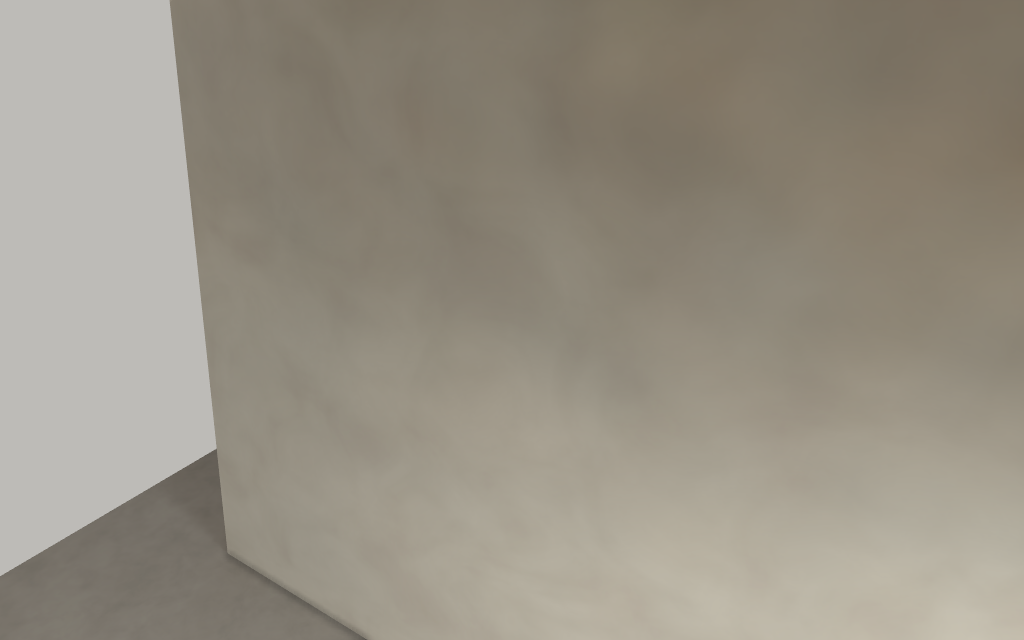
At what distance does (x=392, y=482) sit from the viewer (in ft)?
6.946

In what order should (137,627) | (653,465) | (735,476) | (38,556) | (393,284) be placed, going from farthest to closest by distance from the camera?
(38,556)
(137,627)
(393,284)
(653,465)
(735,476)

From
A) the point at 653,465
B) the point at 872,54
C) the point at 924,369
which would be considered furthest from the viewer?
the point at 653,465

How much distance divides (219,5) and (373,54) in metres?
0.591

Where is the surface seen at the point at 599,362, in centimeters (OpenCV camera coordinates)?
(24.0, 11.6, 156.8)

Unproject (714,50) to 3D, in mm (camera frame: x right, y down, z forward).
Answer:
(425, -566, 1203)

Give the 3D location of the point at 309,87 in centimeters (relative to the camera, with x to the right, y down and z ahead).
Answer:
(-60.0, -68.9, 169.6)

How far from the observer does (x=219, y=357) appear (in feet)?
7.678

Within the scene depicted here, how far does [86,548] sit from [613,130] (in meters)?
3.115

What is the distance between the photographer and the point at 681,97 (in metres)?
1.260

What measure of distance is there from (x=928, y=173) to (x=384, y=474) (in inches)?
72.57

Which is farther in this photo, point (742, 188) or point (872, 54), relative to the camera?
point (742, 188)

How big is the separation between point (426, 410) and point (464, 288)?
48.2 centimetres

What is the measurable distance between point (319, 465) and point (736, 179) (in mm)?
1848

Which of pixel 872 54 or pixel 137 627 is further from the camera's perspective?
pixel 137 627

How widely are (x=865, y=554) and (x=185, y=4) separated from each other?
98.35 inches

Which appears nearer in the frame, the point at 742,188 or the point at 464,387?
the point at 742,188

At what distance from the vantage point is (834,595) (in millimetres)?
1486

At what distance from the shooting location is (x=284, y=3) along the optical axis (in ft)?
5.376

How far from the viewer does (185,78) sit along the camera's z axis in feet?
6.263

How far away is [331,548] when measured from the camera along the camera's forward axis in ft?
7.985

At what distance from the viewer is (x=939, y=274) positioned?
3.795 ft

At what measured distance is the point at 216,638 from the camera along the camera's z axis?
2.459 m
